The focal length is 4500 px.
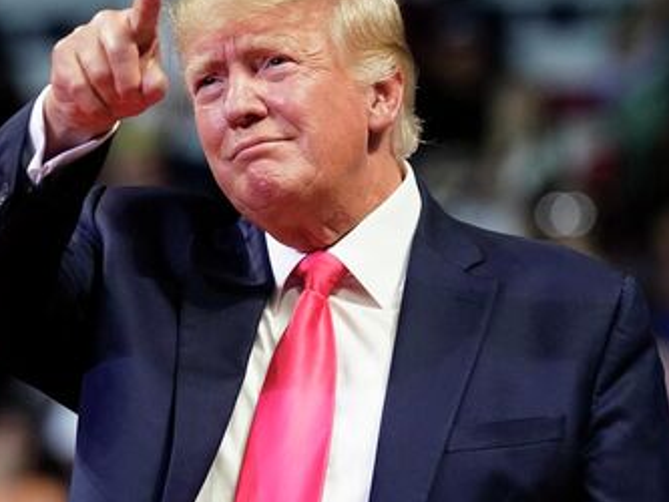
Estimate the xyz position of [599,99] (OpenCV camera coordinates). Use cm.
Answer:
(103, -59, 1754)

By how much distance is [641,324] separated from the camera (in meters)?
5.21

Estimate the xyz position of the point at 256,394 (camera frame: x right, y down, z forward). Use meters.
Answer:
(-0.09, 0.17, 5.18)

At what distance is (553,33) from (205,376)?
46.5 ft

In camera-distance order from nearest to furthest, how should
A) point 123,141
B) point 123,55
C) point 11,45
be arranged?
point 123,55, point 123,141, point 11,45

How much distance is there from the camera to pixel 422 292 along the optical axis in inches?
204

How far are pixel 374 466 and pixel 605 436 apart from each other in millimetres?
264

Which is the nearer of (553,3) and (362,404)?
(362,404)

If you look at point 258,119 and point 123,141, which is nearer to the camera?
point 258,119

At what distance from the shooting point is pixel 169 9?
533 centimetres

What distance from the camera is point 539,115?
16631 millimetres

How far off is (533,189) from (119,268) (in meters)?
10.3

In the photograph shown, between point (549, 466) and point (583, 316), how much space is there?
0.26 metres

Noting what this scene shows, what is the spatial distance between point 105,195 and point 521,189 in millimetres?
10469

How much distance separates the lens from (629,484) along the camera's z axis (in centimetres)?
500

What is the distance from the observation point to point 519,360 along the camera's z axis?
200 inches

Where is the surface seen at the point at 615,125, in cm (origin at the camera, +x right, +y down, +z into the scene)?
(105, -47, 1676)

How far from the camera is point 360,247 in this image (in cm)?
528

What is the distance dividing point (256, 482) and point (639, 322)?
504 millimetres

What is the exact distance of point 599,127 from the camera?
55.9 feet

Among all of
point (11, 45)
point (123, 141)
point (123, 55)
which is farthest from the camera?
point (11, 45)

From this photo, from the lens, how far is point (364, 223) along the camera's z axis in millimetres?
5293

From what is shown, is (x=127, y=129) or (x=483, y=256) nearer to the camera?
(x=483, y=256)
